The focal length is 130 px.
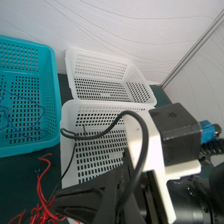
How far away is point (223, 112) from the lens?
0.594 m

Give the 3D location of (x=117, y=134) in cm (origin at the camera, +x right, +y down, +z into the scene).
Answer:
(2.1, 7.9, 47.2)

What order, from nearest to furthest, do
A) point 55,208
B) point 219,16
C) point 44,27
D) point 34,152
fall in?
point 55,208 → point 34,152 → point 44,27 → point 219,16

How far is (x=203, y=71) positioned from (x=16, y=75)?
2.841ft

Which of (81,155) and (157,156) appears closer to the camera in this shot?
(157,156)

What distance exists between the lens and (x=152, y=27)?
518 mm

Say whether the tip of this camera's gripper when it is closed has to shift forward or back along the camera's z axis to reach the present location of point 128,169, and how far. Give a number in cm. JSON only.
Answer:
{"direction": "forward", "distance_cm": 3.9}

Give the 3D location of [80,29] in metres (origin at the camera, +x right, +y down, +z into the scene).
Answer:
(-0.113, -0.278, 0.447)

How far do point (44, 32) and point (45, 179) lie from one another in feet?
1.390

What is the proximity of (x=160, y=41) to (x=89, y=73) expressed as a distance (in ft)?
1.215

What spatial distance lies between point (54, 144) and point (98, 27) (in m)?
0.409

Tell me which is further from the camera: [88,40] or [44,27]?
[88,40]

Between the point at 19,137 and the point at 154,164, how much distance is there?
382 millimetres

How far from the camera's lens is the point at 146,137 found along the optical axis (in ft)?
0.240

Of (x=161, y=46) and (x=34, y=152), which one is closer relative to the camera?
(x=34, y=152)

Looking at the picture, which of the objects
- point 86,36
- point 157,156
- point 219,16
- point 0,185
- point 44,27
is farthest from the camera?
point 219,16

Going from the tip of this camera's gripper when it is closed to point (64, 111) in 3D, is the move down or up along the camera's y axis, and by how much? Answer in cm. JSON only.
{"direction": "up", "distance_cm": 4.9}

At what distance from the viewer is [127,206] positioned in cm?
6.4

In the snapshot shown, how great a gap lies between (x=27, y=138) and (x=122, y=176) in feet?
1.181

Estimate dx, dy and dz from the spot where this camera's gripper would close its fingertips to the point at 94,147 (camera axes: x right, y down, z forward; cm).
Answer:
(-5.9, 6.0, 31.7)

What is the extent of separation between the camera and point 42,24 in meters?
0.404

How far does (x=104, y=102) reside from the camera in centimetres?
39.0

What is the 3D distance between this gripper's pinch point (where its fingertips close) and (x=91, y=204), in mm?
43

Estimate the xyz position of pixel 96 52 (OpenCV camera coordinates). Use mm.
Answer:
(-67, -241, 538)

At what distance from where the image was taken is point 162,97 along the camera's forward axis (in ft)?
2.496

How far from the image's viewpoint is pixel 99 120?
0.428 meters

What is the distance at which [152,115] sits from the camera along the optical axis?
0.299ft
